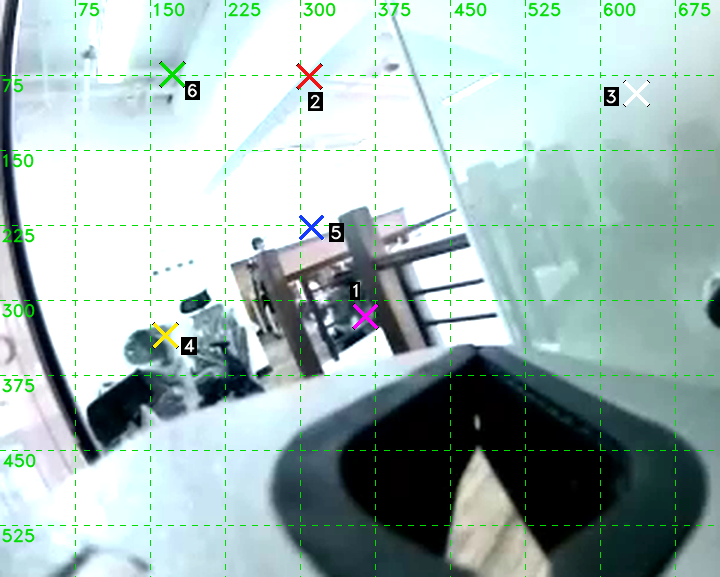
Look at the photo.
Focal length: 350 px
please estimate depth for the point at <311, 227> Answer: Estimated at 12.8ft.
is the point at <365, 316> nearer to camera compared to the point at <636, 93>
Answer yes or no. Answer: no
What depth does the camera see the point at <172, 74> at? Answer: It's roughly 9.3ft from the lens.
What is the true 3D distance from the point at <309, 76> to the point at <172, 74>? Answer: Close to 6.6ft.
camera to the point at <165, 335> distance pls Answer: Looks like 5.1ft.
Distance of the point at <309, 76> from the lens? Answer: Depth: 5.7ft.
